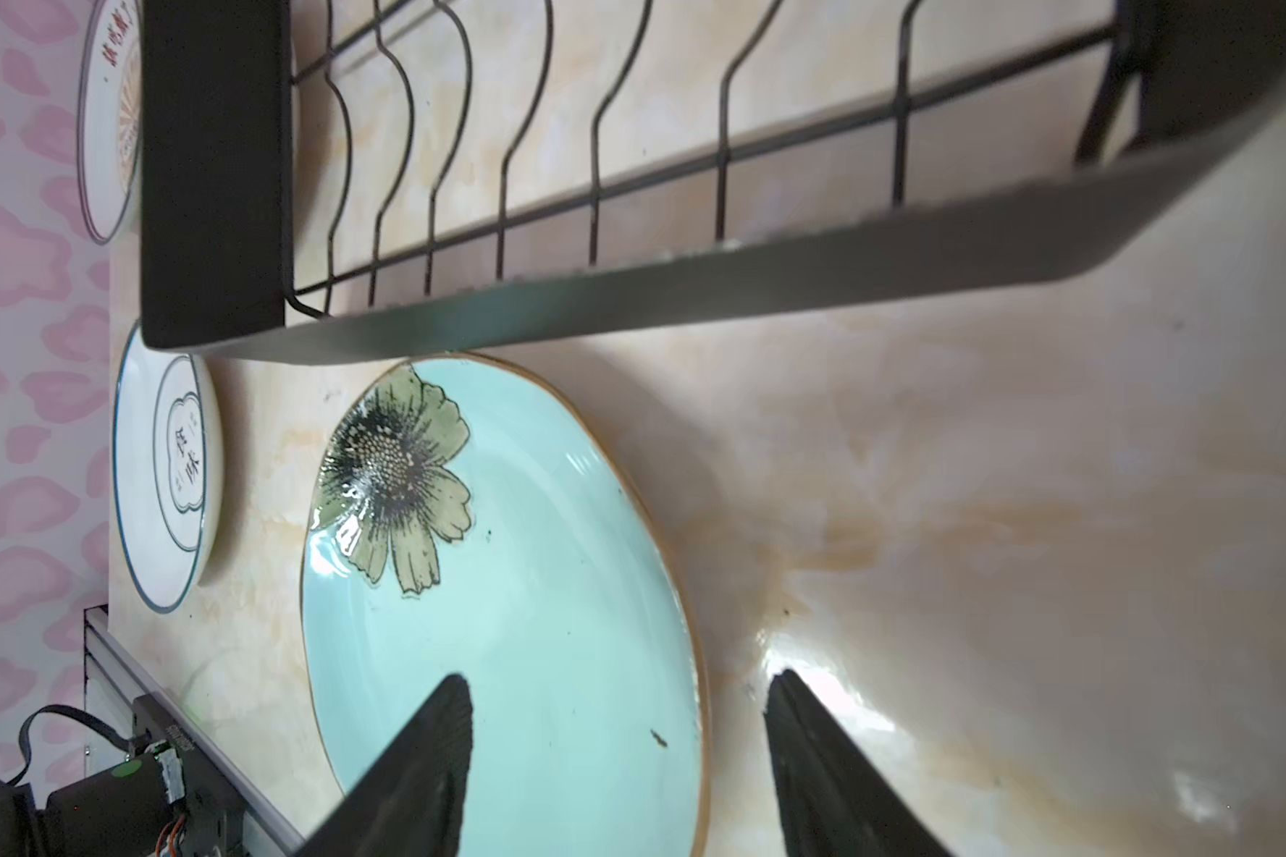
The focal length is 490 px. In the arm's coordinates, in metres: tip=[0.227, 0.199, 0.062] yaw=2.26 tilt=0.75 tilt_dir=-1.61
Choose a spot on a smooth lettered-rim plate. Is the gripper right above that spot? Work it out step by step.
Smooth lettered-rim plate: pixel (528, 598)
Where the gripper would land: (687, 638)
Offset right in the picture ≈ -0.062 m
Offset up in the picture ≈ -0.005 m (as if seen from straight overhead; perspective puts the point's pixel above the landing spot)
Picture right, in the arm's axes = (cos(yaw), sin(yaw)) = (cos(2.26), sin(2.26)) = (-0.636, 0.772)
Picture up, in the arm's axes = (-sin(yaw), cos(yaw)) = (-0.772, -0.636)
Move = offset right × picture right + offset up × picture up = -0.062 × (-0.636, 0.772) + (-0.005) × (-0.772, -0.636) = (0.043, -0.045) m
Goal = tip + move = (0.227, 0.199) + (0.043, -0.045) = (0.270, 0.154) m
Distance to move = √(0.043² + (-0.045)²) = 0.062 m
Lined up (within 0.02 m)? 0.062 ≥ 0.02, so no
